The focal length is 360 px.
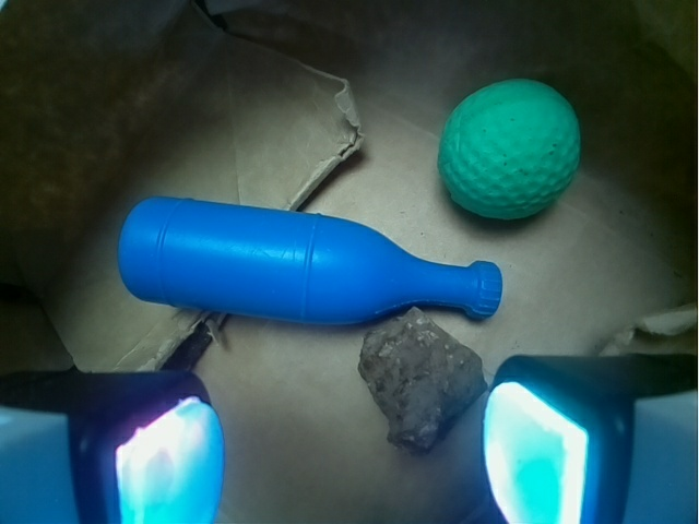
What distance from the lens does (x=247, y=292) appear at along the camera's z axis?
3.90 inches

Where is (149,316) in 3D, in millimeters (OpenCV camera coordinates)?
(-71, 19, 137)

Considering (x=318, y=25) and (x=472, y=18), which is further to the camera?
(x=318, y=25)

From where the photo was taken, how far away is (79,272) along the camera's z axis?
15.3 centimetres

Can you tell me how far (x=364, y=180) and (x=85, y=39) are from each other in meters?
0.12

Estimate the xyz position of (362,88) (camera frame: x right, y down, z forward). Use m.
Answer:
(0.012, -0.071, 0.142)

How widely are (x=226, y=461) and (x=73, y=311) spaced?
92 millimetres

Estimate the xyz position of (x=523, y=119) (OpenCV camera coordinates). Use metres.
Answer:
(0.049, -0.038, 0.090)

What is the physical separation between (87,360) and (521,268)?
16.7cm

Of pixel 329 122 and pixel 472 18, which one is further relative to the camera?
pixel 329 122

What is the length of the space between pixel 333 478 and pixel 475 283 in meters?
0.08

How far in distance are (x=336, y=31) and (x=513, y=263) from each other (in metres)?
0.11

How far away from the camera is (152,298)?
10.4 centimetres

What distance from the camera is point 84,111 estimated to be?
145 mm

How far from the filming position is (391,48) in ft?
0.44

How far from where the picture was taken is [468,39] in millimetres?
117

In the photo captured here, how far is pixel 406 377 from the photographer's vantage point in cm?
9.5

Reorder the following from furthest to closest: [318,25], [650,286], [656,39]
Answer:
[318,25] → [650,286] → [656,39]

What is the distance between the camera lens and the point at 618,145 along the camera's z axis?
10.9cm

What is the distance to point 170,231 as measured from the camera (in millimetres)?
98

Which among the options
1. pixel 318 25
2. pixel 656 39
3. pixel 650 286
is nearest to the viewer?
pixel 656 39

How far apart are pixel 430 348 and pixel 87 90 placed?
0.541 feet
